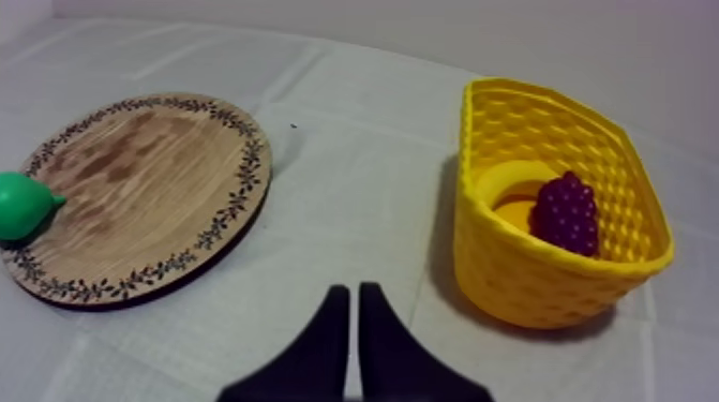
Prompt: how far the point at (409, 319) from the point at (448, 341)
Options: 58 mm | 174 mm | 34 mm | 101 mm
Response: 34 mm

Prompt: Of the point at (309, 163) and the point at (448, 341), is the latter farther from the camera?
Options: No | Yes
Response: No

Prompt: If you measured from the camera, would the point at (478, 300) or the point at (225, 211) be closer?
Options: the point at (478, 300) | the point at (225, 211)
Response: the point at (478, 300)

Prompt: What is the direct line distance between the point at (513, 167) and the point at (309, 163)?
Options: 204 mm | 98 mm | 47 mm | 426 mm
Response: 204 mm

Prompt: distance from camera to the point at (160, 338)?
Options: 268 mm | 166 mm
Response: 268 mm

Prompt: Is the gap between the camera and the point at (513, 167) smaller than 840 mm?
Options: No | Yes
Response: Yes

